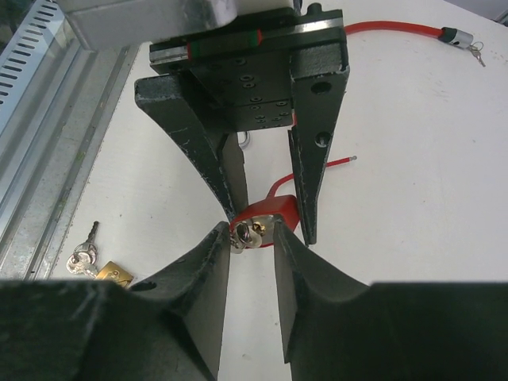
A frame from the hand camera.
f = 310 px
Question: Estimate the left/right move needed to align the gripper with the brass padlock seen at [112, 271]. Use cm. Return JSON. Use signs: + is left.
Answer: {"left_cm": 12.6}

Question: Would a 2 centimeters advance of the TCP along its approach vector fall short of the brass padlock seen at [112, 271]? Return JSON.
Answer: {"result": true}

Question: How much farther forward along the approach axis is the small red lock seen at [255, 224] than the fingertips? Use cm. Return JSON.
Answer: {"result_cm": 1.0}

